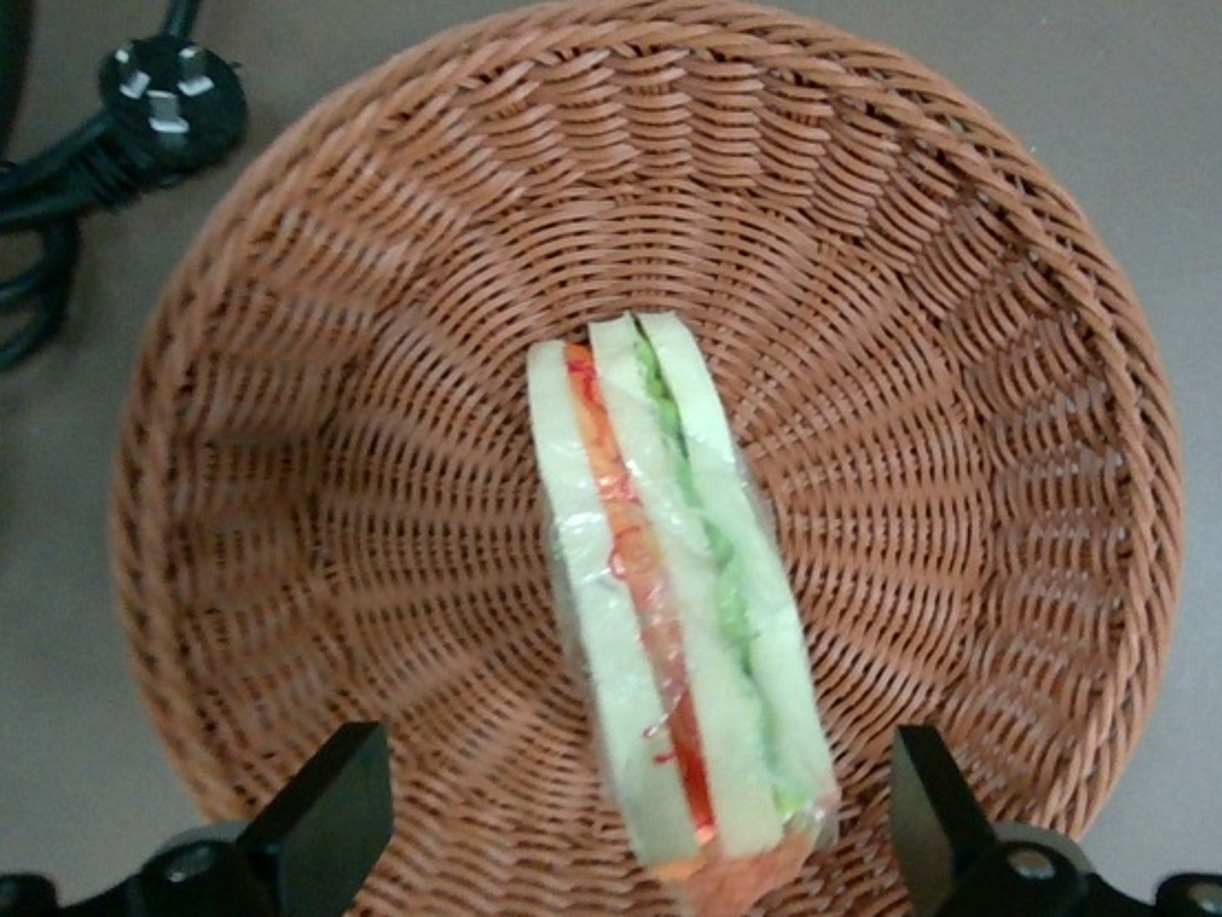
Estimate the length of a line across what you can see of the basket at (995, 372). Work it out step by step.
Real span ≈ 28.7 cm
Edge pixels: (116, 489), (1181, 489)
Apparent span = 1181 - 116 = 1065 px
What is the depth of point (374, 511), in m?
0.27
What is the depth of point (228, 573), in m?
0.25
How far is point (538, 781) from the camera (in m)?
0.28
